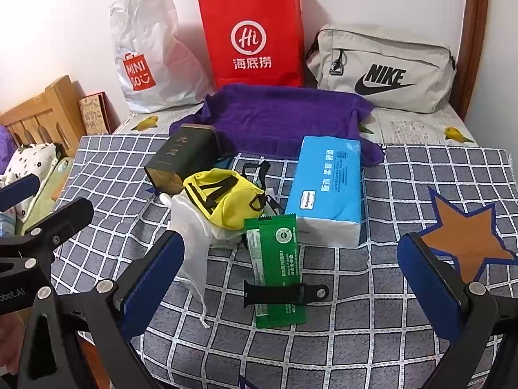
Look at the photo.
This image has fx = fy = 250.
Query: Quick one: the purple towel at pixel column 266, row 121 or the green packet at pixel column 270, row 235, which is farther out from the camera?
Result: the purple towel
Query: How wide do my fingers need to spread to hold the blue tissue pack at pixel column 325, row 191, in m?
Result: 0.085 m
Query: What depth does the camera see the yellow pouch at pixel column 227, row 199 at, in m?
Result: 0.251 m
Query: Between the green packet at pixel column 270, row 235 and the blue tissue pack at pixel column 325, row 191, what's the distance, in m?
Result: 0.085 m
